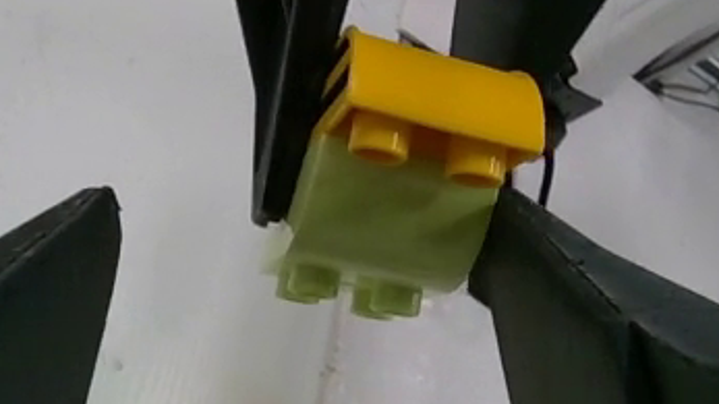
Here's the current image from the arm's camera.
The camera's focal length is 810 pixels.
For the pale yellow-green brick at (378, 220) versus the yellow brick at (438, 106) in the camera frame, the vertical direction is down.
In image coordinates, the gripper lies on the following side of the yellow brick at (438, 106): left.
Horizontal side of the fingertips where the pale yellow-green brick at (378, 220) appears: right
